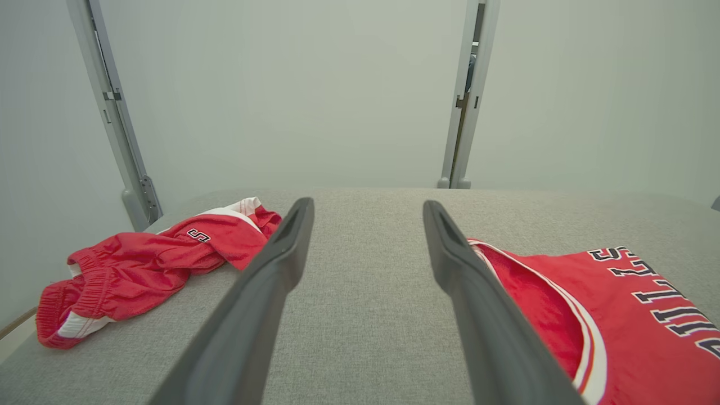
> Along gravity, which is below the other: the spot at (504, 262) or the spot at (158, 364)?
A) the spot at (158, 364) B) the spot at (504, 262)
A)
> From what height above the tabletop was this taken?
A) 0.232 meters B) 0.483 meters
A)
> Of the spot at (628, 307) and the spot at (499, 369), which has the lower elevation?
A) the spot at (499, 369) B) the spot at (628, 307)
B)
